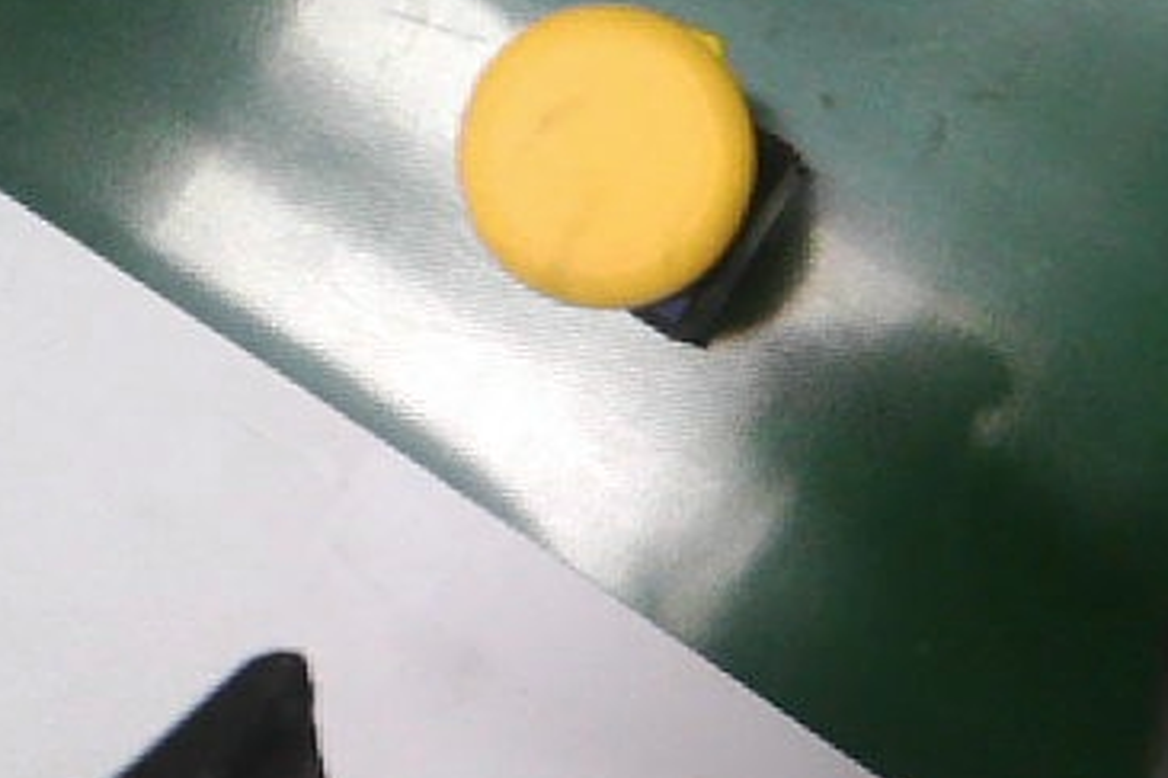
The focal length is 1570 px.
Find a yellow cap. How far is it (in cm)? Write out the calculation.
Location: (609, 126)
Opposite edges: (459, 156), (756, 156)
Size in the image = 756 - 459 = 297 px
True size ≈ 3.8 cm
Depth = focal length × true size / size in the image = 1570 × 3.8 / 297 = 20.1 cm
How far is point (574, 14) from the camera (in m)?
0.200
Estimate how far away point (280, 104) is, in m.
0.274
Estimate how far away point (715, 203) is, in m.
0.196
